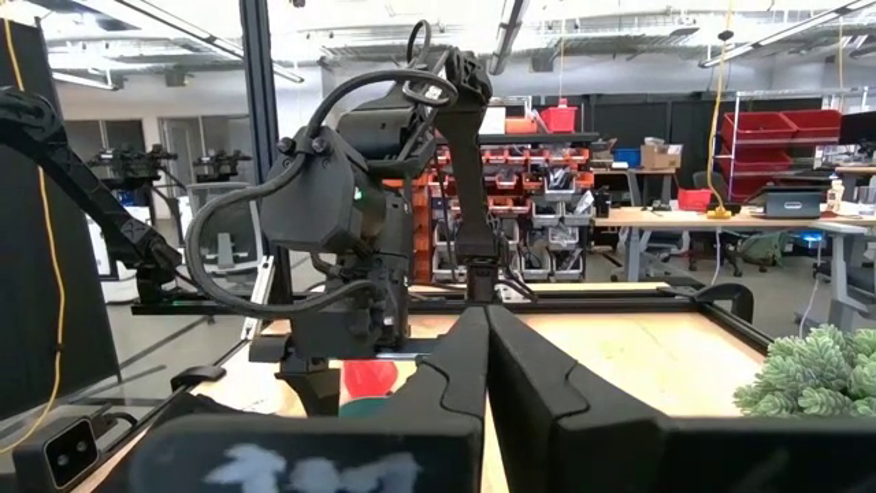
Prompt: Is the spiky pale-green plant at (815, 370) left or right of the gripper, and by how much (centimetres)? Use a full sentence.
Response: To line the gripper up with the spiky pale-green plant at (815, 370), it needs to move 22.9 centimetres to the right.

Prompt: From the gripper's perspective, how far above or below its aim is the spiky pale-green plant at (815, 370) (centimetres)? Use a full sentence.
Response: The up/down move of the end effector in its own frame that lines it up with the spiky pale-green plant at (815, 370) is 11.7 centimetres down.

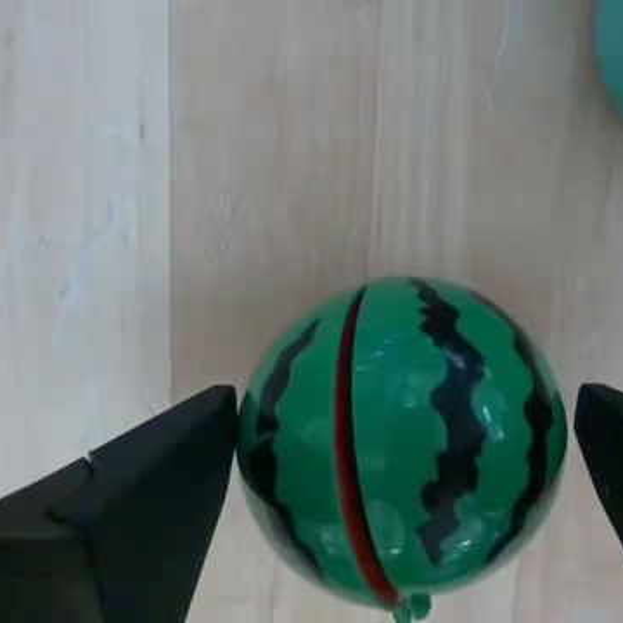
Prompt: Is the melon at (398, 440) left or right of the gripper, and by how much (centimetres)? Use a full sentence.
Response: To line the gripper up with the melon at (398, 440), it needs to move 0.4 centimetres to the left.

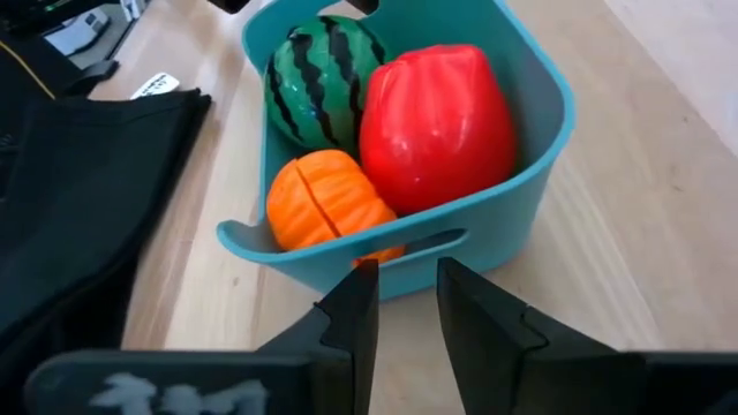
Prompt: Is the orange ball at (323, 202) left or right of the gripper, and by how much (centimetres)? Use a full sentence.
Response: To line the gripper up with the orange ball at (323, 202), it needs to move 2.5 centimetres to the left.

